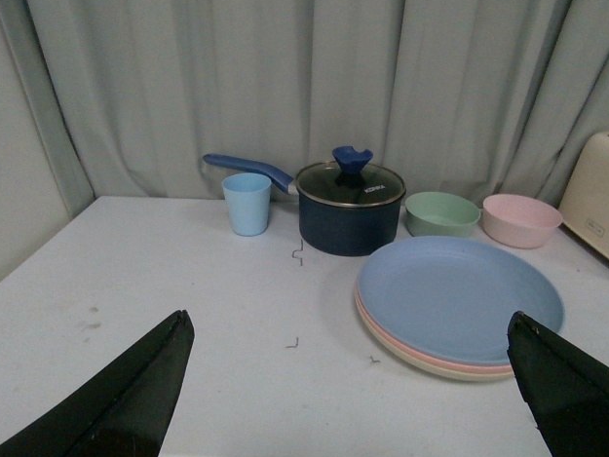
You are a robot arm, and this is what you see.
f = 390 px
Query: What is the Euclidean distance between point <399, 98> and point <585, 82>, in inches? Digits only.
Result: 10.8
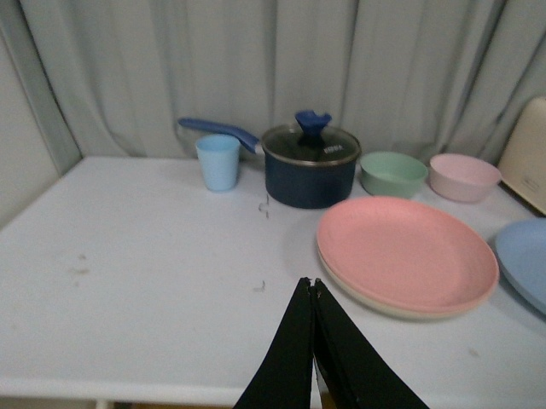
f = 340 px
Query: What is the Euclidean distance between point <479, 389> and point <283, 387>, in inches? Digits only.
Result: 14.0
